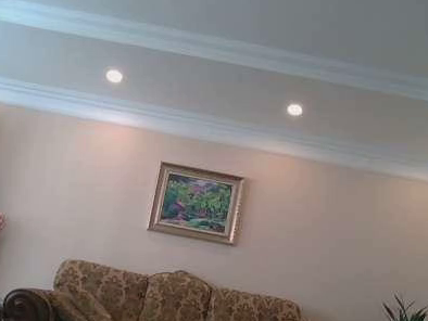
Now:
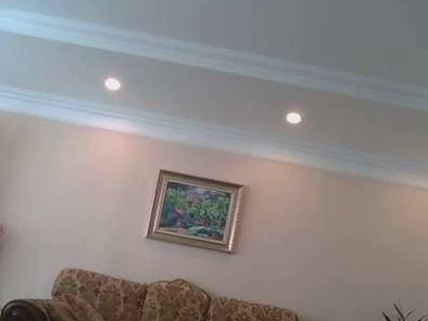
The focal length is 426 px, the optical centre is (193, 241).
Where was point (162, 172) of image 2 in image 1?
[163, 165]
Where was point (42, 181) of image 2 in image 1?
[44, 173]
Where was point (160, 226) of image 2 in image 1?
[161, 218]
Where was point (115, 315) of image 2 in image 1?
[117, 305]
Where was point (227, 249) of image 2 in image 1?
[228, 241]
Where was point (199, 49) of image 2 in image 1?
[201, 39]
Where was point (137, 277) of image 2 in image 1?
[138, 268]
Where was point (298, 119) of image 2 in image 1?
[299, 111]
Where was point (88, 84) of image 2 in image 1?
[90, 75]
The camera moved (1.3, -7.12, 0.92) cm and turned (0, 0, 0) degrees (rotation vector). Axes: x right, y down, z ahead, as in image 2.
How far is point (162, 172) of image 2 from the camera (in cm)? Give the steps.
Same point in image 1: (163, 165)
Lens distortion: small
Without the rotation = (163, 165) rotated by (0, 0, 0) degrees = (163, 165)
Shift in y = 165 - 172 = -7 px, too small to triangulate
Depth by eye ≈ 386.2 cm
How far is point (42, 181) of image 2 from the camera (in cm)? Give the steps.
Same point in image 1: (44, 173)
Lens distortion: small
Without the rotation = (44, 173) rotated by (0, 0, 0) degrees = (44, 173)
Shift in y = 173 - 181 = -8 px, too small to triangulate
Depth by eye ≈ 382.1 cm
